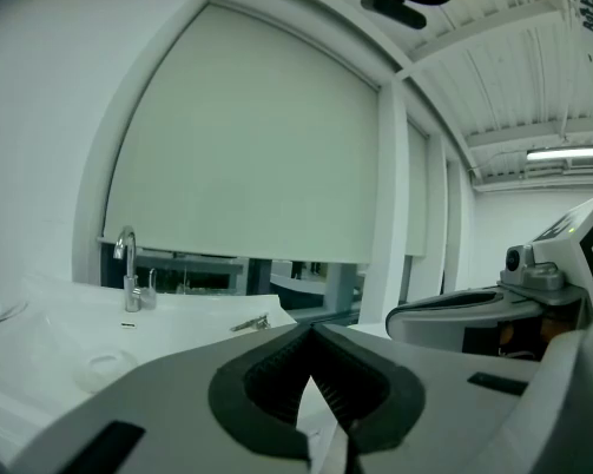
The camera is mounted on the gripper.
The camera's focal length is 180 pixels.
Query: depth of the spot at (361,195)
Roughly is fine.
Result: 1.15 m
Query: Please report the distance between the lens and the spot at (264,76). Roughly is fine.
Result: 0.78 m
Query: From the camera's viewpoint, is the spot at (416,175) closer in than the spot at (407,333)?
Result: no
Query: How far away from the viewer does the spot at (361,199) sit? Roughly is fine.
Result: 1.15 m
